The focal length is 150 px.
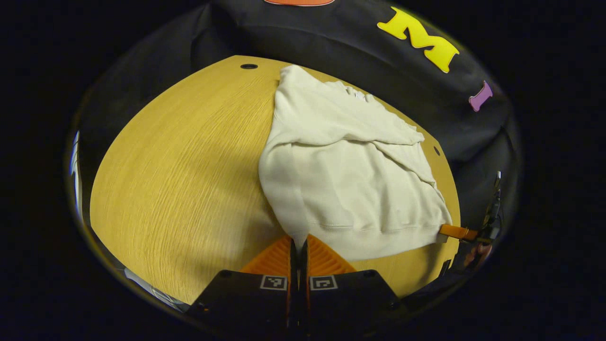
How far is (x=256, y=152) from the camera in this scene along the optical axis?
0.193 m

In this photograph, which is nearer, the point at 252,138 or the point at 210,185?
the point at 210,185

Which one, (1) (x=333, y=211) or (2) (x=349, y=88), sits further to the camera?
(2) (x=349, y=88)

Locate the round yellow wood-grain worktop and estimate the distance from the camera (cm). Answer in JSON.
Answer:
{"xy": [179, 179], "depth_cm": 14.4}

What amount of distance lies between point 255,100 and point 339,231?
0.916 ft

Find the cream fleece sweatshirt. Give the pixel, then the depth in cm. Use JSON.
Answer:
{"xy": [351, 174], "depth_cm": 21.6}

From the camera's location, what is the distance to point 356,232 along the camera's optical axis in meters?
0.169

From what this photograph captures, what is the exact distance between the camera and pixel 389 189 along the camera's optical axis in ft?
0.694

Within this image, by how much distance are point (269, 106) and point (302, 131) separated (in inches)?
3.62

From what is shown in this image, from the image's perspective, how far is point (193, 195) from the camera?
0.143m

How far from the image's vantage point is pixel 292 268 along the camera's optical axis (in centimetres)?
8.8

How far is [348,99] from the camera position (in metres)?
0.315

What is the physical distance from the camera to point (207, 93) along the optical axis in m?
0.229

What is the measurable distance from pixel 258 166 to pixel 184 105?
0.223 m

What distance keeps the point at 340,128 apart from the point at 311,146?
69 mm

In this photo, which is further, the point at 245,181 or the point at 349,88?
the point at 349,88

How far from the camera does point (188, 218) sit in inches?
5.04

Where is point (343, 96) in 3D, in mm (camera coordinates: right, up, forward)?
(101, 213, 315)

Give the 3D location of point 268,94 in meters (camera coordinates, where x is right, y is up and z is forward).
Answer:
(-0.068, 0.179, 0.261)
